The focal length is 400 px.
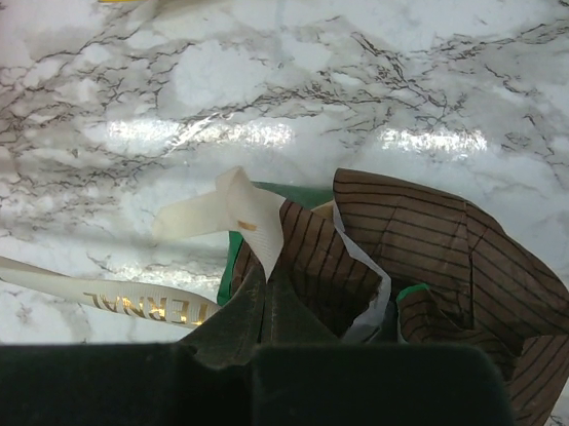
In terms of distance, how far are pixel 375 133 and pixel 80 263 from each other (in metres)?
0.24

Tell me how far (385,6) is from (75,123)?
228 millimetres

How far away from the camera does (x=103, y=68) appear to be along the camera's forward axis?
0.29 metres

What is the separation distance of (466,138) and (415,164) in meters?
0.03

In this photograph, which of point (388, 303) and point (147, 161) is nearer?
point (388, 303)

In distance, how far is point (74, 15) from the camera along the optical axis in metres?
0.29

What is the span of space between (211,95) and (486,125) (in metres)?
0.17

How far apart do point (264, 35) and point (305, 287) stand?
179 mm

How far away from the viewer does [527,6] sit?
0.23 meters

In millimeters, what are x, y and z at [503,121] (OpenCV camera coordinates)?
(129, -54, 237)

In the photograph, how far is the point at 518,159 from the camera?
0.24m

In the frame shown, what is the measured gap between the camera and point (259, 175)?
271 mm

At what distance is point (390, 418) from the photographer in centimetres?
3.0

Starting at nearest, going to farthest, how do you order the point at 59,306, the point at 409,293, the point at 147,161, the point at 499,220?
the point at 409,293, the point at 499,220, the point at 147,161, the point at 59,306

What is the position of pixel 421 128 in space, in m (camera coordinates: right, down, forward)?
(0.084, -0.051, 0.247)

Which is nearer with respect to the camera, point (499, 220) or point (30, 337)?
point (499, 220)

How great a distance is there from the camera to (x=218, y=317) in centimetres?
9.4

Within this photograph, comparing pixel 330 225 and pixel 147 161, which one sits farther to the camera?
pixel 147 161

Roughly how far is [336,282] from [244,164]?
0.14 m

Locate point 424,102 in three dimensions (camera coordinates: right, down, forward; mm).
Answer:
(85, -67, 245)

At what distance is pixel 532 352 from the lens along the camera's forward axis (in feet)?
0.44

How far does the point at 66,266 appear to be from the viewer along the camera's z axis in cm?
31.1

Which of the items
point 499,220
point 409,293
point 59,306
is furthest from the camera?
point 59,306
